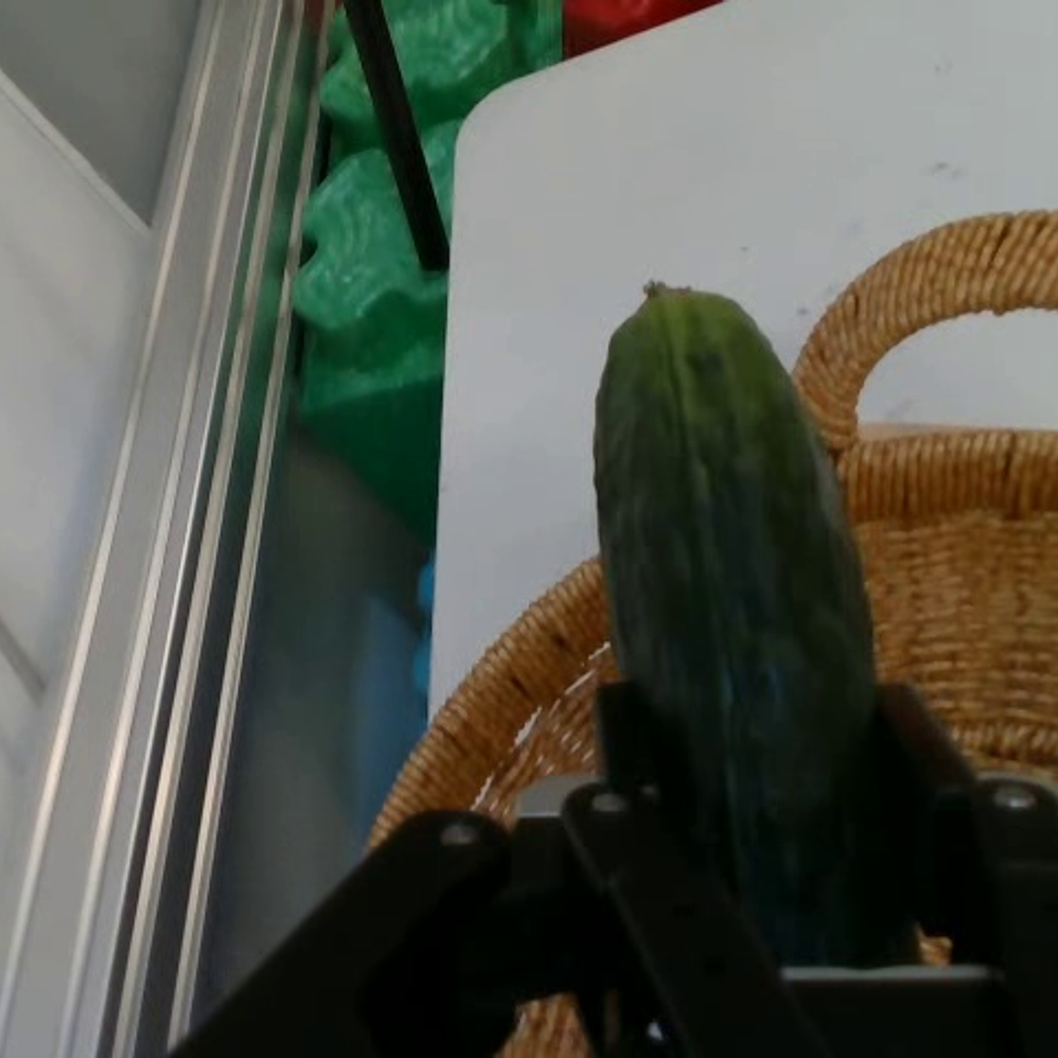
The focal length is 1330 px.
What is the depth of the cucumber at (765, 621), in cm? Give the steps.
Real size ≈ 3.2 cm
Edges: (614, 642), (870, 607)
Size in the image = √((870 - 614)² + (642 - 607)²) = 258 px
Distance from the camera = focal length · real size / size in the image = 1330 · 3.2 / 258 = 16.5 cm
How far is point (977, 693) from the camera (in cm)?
34.1
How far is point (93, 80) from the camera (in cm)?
70.8
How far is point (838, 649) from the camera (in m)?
0.16
